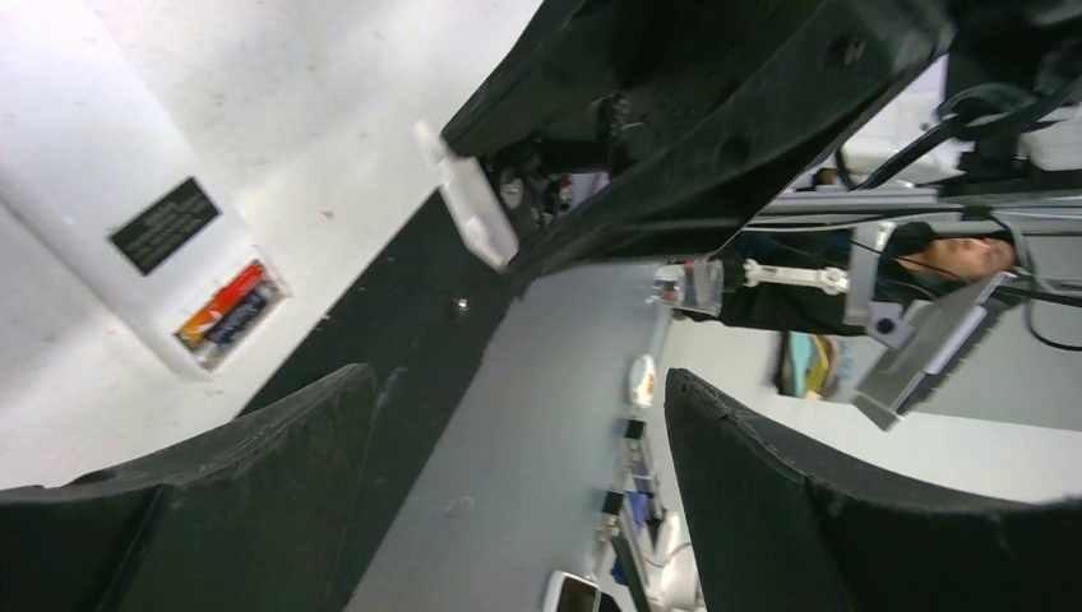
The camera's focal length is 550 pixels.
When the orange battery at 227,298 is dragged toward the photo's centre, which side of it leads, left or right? Right
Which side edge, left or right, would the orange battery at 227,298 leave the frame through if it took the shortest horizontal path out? Left
